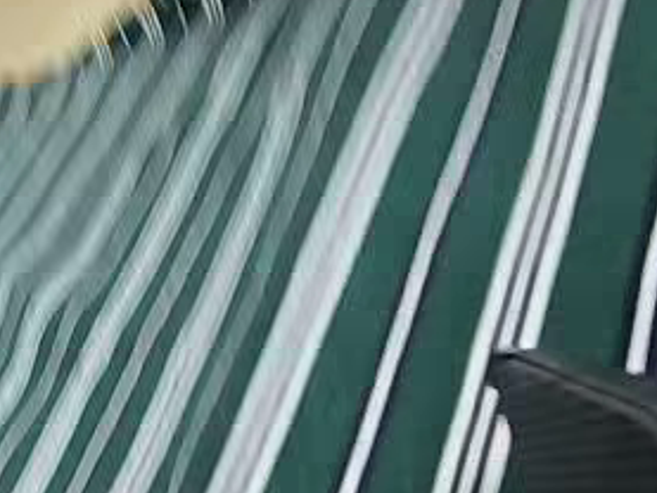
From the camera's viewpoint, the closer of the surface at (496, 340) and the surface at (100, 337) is the surface at (496, 340).
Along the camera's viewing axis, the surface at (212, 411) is 16.7 cm out.
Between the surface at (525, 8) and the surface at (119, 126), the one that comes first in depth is the surface at (525, 8).
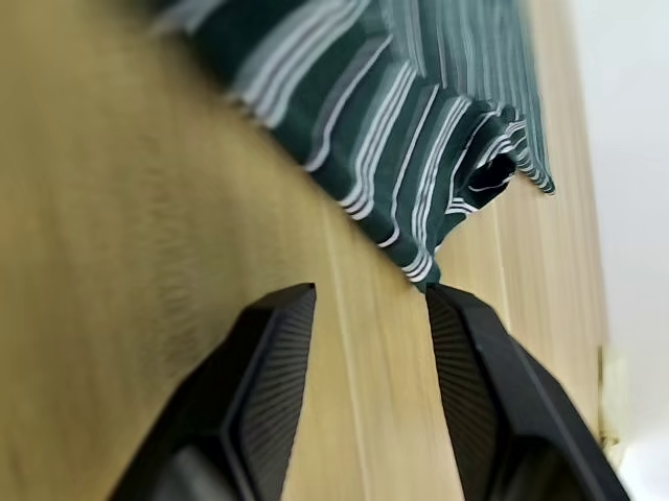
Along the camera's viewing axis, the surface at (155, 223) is 8.8 cm out.
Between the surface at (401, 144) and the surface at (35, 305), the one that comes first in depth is the surface at (35, 305).
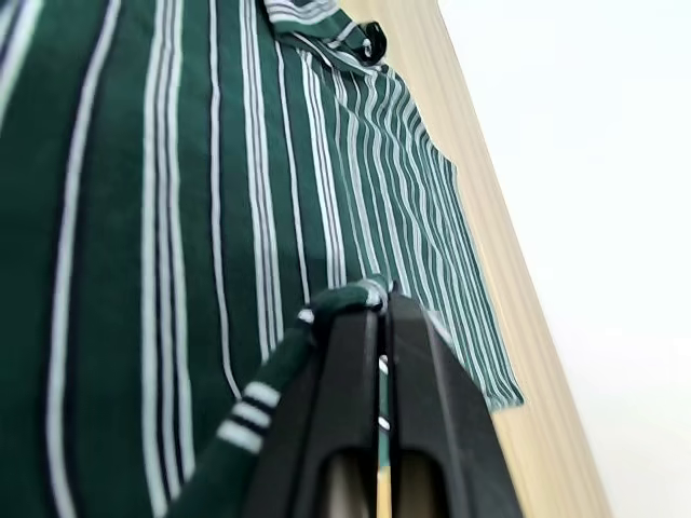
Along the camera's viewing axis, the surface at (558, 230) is 61.5 cm out.
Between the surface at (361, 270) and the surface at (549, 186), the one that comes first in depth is the surface at (361, 270).
